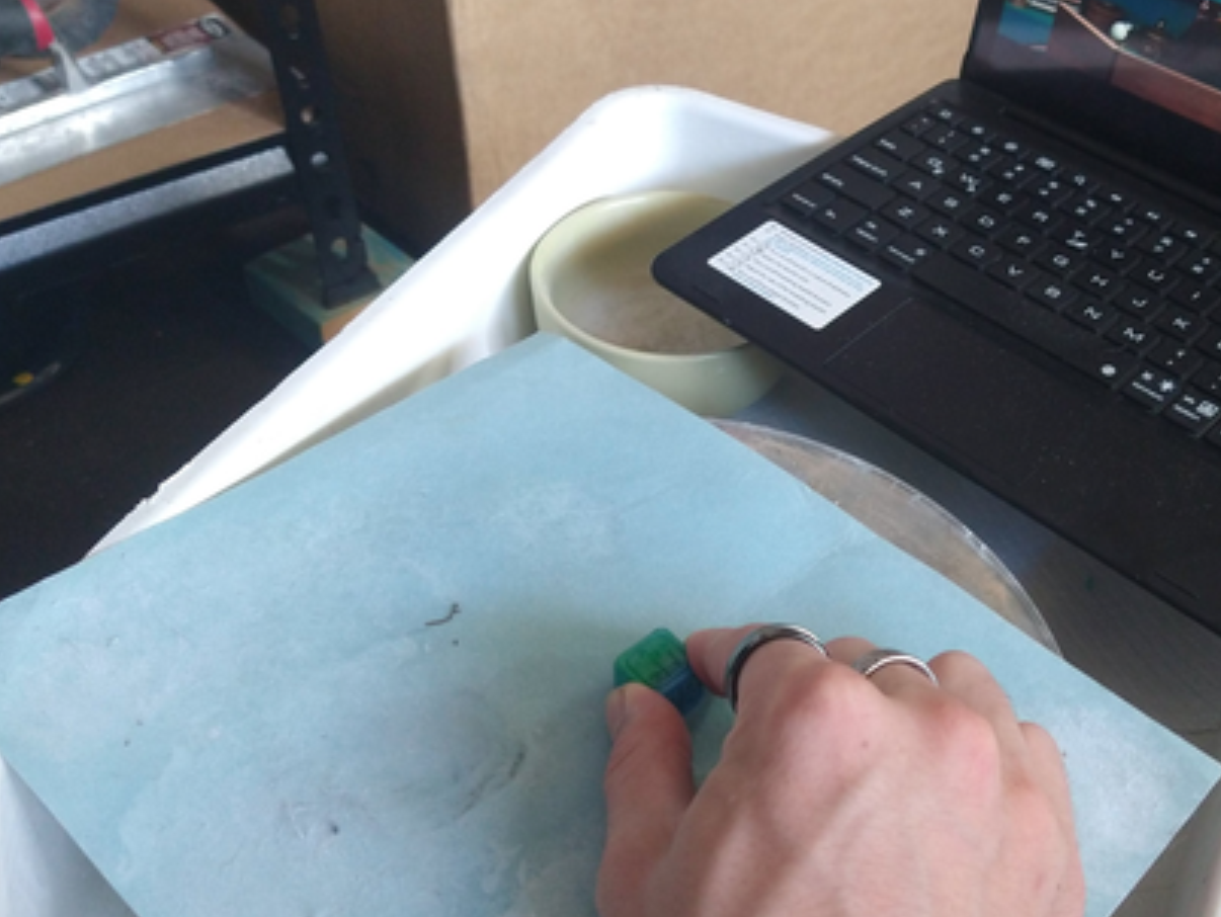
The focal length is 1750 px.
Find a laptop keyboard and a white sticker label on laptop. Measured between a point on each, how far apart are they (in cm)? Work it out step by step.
Laptop keyboard: pixel (1140, 299), depth ≈ 59.9 cm
White sticker label on laptop: pixel (794, 274), depth ≈ 60.6 cm
Difference across the image ≈ 11.9 cm
Depth difference = 60.6 - 59.9 = 0.7 cm
Total distance = sqrt(difference across the image^2 + depth difference^2) = sqrt(11.9^2 + 0.7^2) = 11.9 cm
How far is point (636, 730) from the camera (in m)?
0.45
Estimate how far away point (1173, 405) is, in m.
0.56
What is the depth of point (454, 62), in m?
0.75
